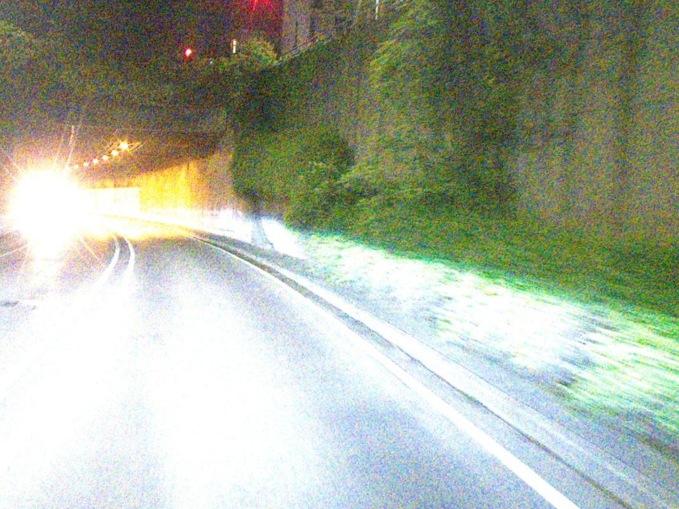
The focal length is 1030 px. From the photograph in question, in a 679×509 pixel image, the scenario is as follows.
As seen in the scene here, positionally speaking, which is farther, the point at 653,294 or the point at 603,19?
the point at 603,19

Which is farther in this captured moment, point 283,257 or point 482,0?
point 283,257

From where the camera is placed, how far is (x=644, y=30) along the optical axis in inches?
409

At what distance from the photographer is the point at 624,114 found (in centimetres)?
1073

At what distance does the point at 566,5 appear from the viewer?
12466mm

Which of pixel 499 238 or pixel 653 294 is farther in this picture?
pixel 499 238

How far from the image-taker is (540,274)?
9049 millimetres

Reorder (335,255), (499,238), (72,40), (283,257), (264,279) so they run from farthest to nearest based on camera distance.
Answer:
(72,40) > (283,257) > (264,279) > (335,255) > (499,238)

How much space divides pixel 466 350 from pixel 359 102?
1556 cm

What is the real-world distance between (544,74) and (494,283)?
3654mm

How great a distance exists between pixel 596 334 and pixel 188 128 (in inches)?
1696

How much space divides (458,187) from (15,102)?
1157 inches

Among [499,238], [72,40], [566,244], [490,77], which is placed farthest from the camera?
[72,40]

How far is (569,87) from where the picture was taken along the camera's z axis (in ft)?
40.1

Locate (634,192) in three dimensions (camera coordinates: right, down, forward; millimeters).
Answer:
(2904, -587, 10450)

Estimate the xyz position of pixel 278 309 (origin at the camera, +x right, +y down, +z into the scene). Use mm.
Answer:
(-932, 786, 15543)

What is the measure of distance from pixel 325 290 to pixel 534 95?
5.79 metres

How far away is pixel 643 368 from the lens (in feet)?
22.1

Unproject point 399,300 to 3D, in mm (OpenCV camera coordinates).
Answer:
(794, 589, 13985)

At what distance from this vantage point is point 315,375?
31.0 feet

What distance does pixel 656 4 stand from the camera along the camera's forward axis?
33.2ft

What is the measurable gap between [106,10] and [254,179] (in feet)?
65.5

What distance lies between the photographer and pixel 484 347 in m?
10.3
